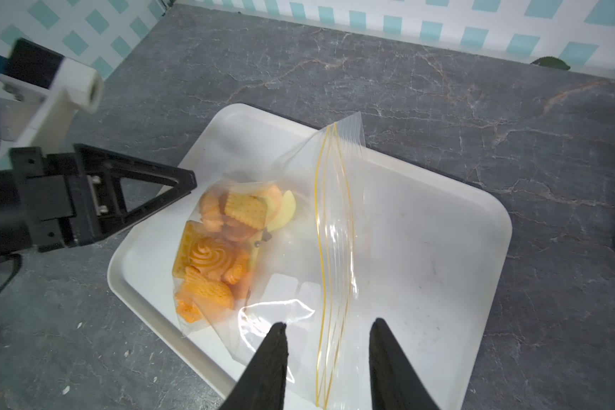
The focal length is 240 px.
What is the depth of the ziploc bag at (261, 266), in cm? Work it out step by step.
True span ≈ 19.1 cm
Edges: (173, 266), (366, 268)
Span in pixels = √((366 - 173)² + (268 - 266)²) = 193 px
Distance = focal length · true span / span in pixels = 240 · 19.1 / 193 = 23.8 cm
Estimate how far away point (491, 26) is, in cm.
32.6
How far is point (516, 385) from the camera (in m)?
0.19
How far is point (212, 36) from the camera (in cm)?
44.4
